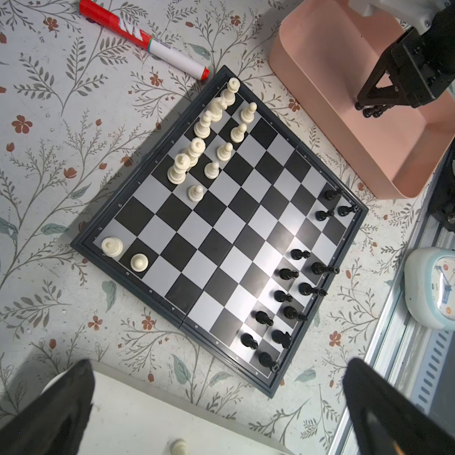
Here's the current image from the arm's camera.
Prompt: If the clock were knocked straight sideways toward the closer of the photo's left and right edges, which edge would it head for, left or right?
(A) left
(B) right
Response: (B) right

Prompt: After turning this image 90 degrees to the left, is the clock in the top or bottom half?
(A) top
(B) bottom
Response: (A) top

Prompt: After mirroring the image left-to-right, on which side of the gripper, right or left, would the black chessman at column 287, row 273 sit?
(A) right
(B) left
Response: (B) left

